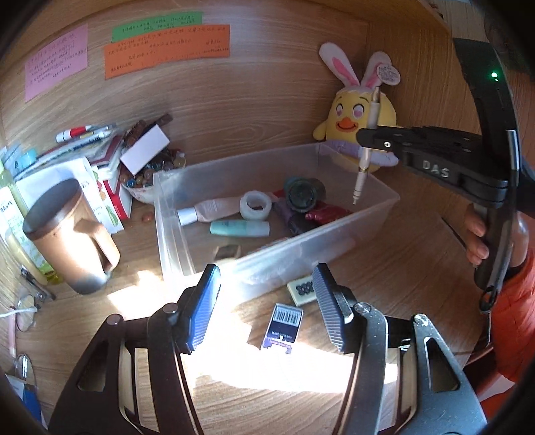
[request] The white tape roll is where the yellow plush chick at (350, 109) has to end up. Which way does it move, left or right?
[reply] left
[request] Which vertical direction in the frame gets the white tape roll over to the yellow plush chick?
[reply] up
[request] Is the white tape roll wider than a width of 50 millimetres? Yes or no?
[reply] no
